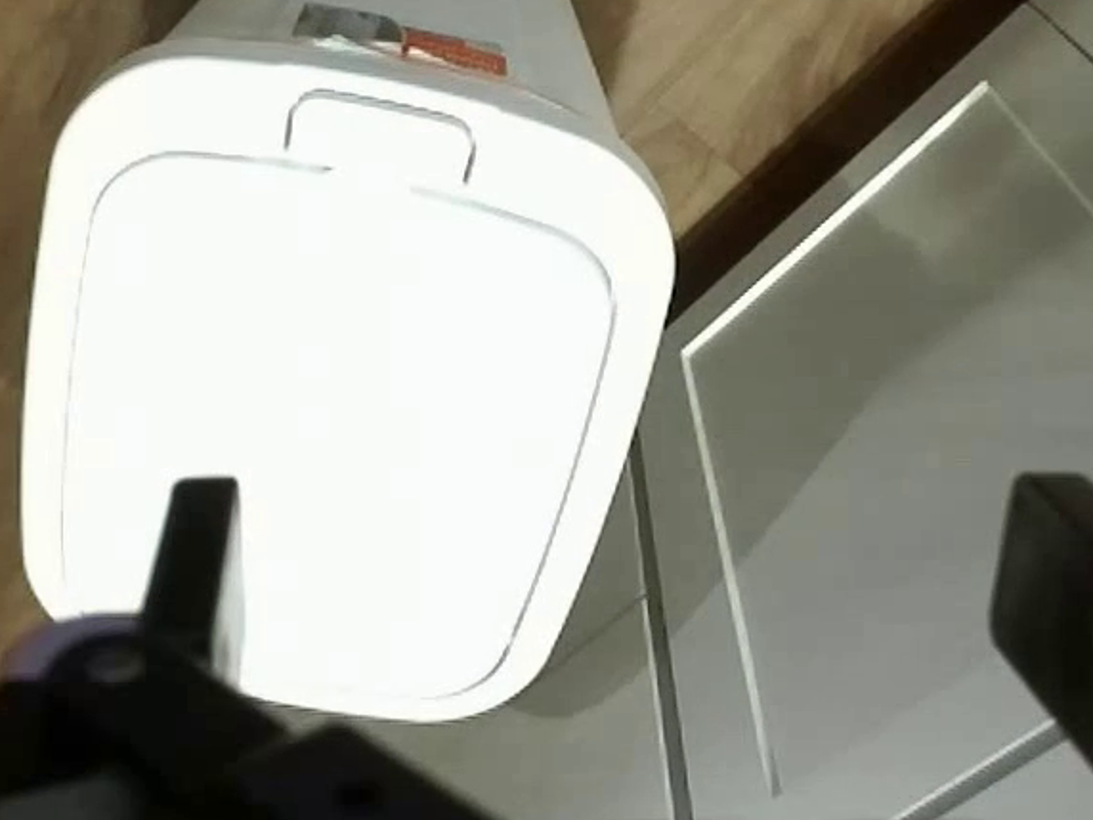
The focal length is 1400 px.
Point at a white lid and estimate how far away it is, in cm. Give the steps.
Position in the image: (339, 411)
Opposite edges: (31, 329), (626, 432)
Apparent size = √((626 - 31)² + (432 - 329)²) = 604 px
Physical size ≈ 31.2 cm
Depth = focal length × physical size / apparent size = 1400 × 31.2 / 604 = 72.3 cm
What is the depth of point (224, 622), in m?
0.132
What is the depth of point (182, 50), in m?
0.646
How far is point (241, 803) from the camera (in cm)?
9.0
